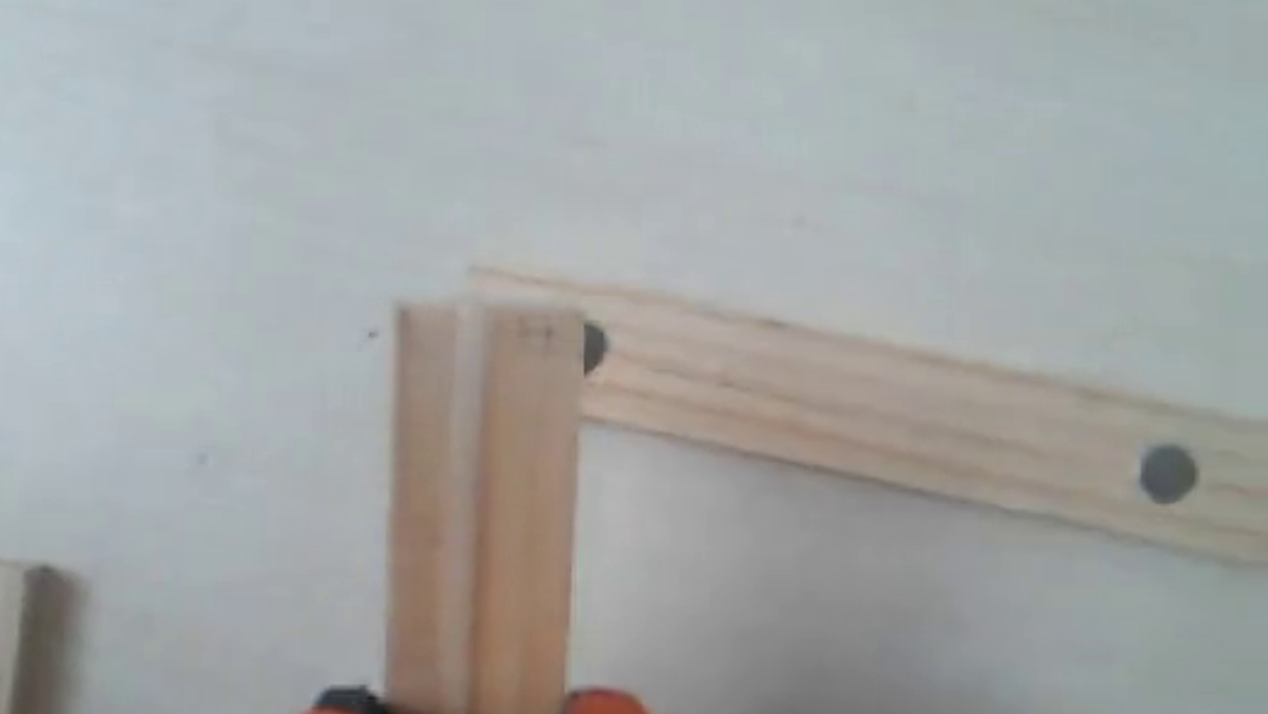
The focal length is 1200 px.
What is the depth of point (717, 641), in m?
0.158
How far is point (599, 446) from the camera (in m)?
0.159
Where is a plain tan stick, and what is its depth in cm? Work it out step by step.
Position in the image: (489, 380)
Endpoints: (390, 698), (558, 706)
Size in the image = sqrt((558 - 390)^2 + (706 - 698)^2) = 168 px
Real size ≈ 1.4 cm
Depth = focal length * real size / size in the image = 1200 * 1.4 / 168 = 10.0 cm
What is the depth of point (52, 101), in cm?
16.8
